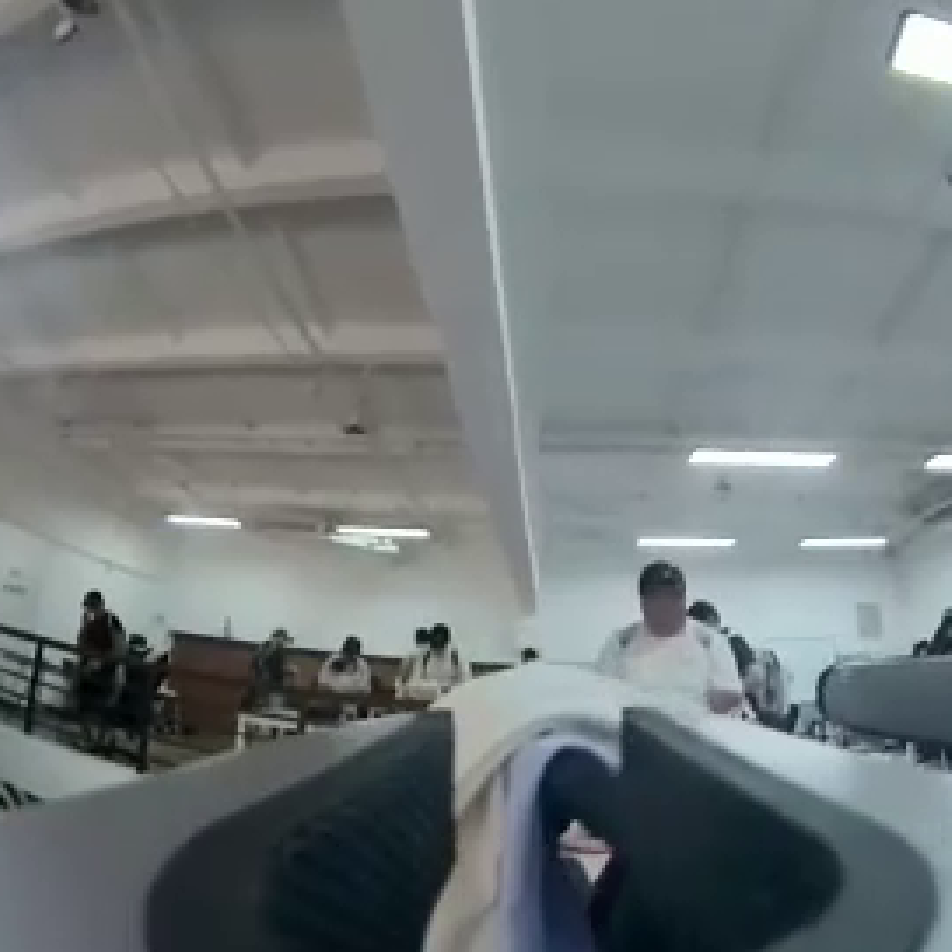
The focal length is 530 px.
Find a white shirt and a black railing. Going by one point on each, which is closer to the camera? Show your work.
White shirt: at (694, 663), depth ≈ 185.3 cm
Black railing: at (96, 719), depth ≈ 404.7 cm
Comparison: 185.3 < 404.7
Answer: white shirt
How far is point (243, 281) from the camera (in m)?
3.597
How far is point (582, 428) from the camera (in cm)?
546.7
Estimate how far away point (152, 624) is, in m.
6.035
